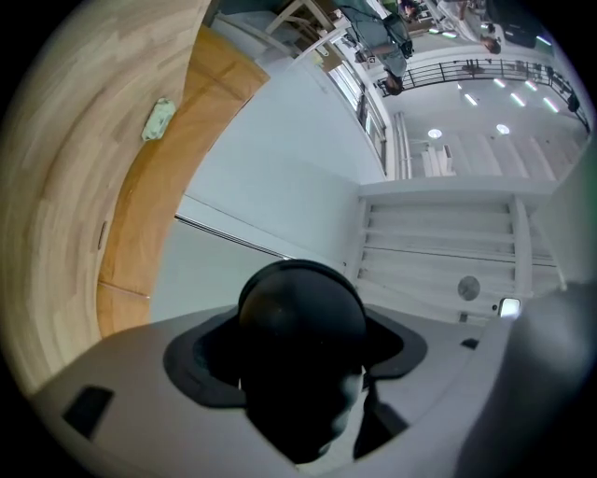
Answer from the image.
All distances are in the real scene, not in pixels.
- If I drew a straight line from pixel 313,218 to pixel 360,111, how long would it be? Reply in plain English.
- From pixel 313,218 to pixel 360,111 it is 3.23 m.
- Estimate the distance between the camera and pixel 366,282. Reply in plain English.
- The distance between the lens and pixel 366,282 is 1.62 m.
- At what distance from the camera does pixel 394,245 appear? Reply in plain English.
- Pixel 394,245 lies at roughly 1.52 m from the camera.
- Can you tell how far pixel 360,111 is from the camera? Reply in plain English.
- The camera depth at pixel 360,111 is 2.43 m.
